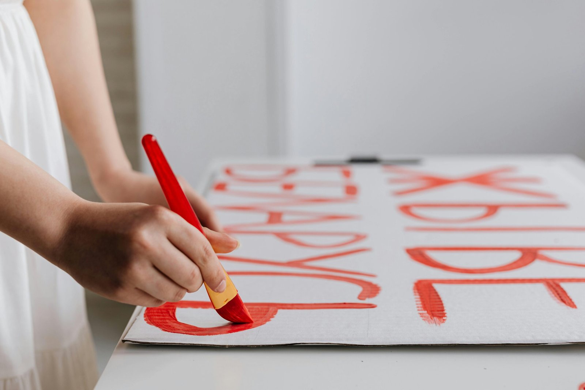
The object referred to as the paintbrush is roughly 7.7 inches long.
From the lens, the paintbrush is about 32.9 inches away.
